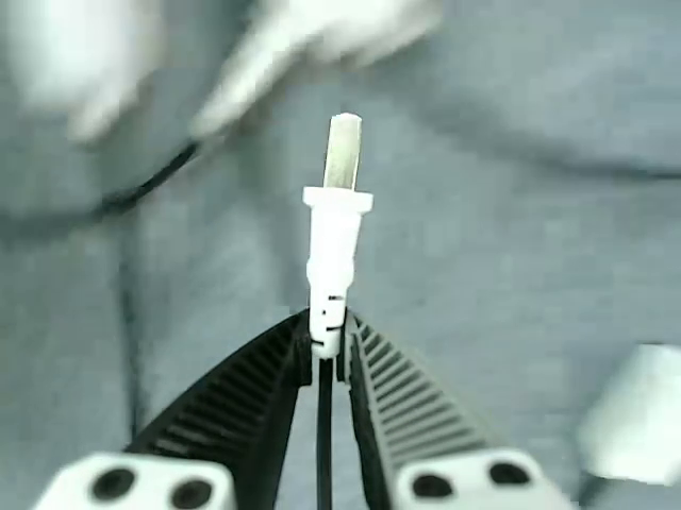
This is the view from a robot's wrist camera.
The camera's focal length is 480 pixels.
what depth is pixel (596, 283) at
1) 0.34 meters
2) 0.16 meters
2

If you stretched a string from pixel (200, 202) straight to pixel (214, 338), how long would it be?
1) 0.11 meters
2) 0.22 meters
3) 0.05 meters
3

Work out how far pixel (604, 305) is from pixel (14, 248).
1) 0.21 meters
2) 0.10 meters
1

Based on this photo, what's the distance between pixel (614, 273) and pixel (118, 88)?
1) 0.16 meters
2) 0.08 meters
1

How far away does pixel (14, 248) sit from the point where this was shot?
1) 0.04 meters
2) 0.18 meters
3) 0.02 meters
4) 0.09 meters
2

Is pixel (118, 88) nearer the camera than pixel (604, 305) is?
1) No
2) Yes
2

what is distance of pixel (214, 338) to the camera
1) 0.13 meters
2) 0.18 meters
2

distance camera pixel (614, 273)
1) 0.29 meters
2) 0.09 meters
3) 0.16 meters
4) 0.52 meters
3

